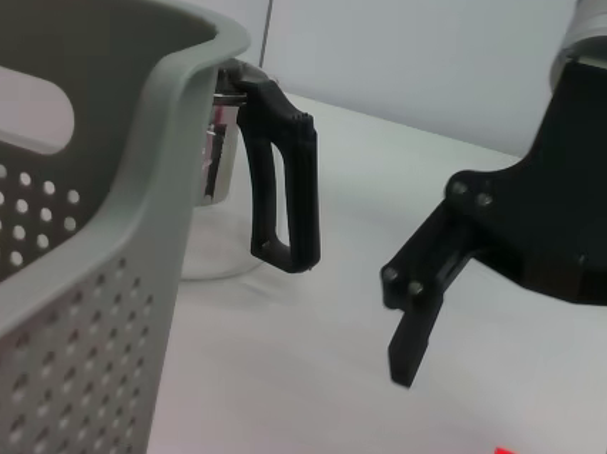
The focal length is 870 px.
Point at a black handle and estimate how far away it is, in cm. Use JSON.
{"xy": [268, 117], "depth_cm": 46.9}
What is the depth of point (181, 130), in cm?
22.9
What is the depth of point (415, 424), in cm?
41.8
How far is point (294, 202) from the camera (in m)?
0.475
